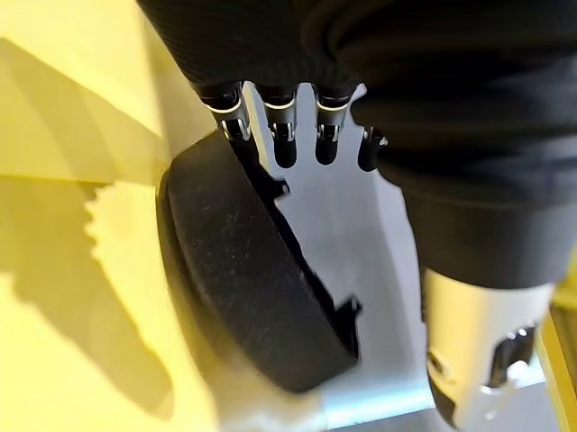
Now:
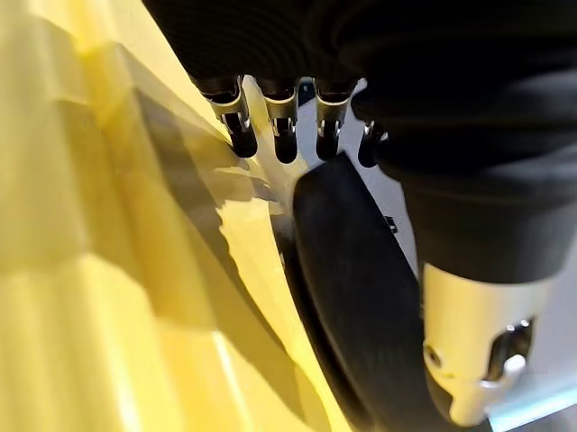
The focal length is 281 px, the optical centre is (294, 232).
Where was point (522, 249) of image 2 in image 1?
on the gripper
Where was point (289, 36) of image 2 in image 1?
on the gripper
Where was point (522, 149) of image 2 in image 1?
on the gripper
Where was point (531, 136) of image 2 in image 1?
on the gripper
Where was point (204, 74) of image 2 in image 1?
on the gripper
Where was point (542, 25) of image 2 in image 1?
on the gripper
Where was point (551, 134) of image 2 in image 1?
on the gripper
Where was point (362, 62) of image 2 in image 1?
on the gripper
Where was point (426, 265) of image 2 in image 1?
on the gripper
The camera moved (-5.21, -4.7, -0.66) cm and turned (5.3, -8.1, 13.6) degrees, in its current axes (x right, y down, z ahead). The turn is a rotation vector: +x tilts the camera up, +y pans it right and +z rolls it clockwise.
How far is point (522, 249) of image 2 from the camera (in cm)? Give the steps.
Match in image 1: it moves with the camera, so can't triangulate
Estimated depth ≈ 5.8 cm
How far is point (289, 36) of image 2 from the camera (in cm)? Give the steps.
Match in image 1: it moves with the camera, so can't triangulate
Estimated depth ≈ 6.9 cm
